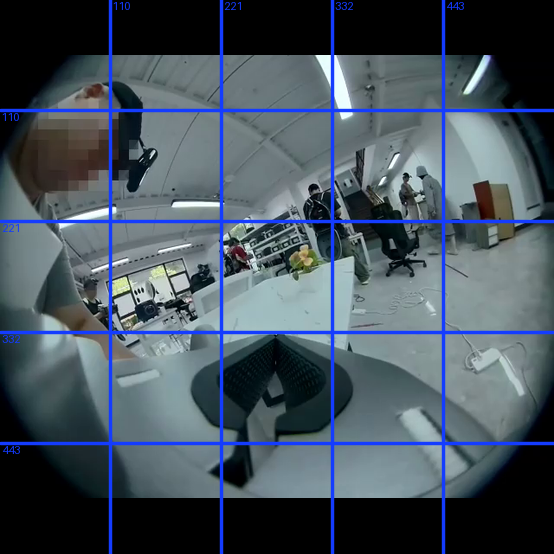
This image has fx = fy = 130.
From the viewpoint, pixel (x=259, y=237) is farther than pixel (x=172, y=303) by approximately 1.60 m.
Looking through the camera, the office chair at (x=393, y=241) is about 1.48 m away.
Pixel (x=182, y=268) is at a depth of 4.71 m.
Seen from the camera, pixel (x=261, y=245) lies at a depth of 3.81 m.
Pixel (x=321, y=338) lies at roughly 0.19 m from the camera.
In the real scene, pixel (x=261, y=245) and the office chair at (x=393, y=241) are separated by 3.16 m, point to point.
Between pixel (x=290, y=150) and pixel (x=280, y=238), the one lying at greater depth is pixel (x=280, y=238).
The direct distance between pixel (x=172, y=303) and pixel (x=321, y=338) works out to 2.92 m.
